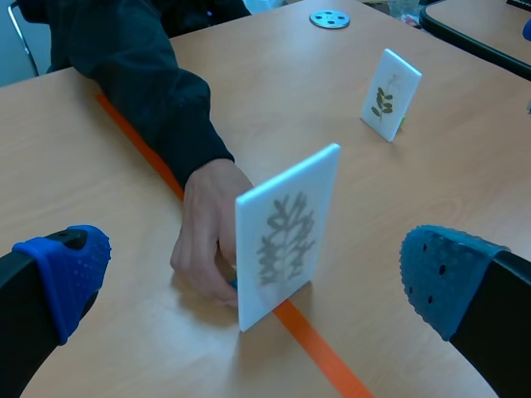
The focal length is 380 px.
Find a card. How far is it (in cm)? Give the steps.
Position in the image: (397, 79)
Edges: (374, 129), (404, 61)
Size in pixels = sqrt((404 - 374)**2 + (129 - 61)**2) = 74 px
Actual size ~ 8.6 cm
Depth = focal length * actual size / size in pixels = 380 * 8.6 / 74 = 44.2 cm
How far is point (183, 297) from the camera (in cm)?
34.3
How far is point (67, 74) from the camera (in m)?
0.545
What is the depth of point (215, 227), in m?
0.332
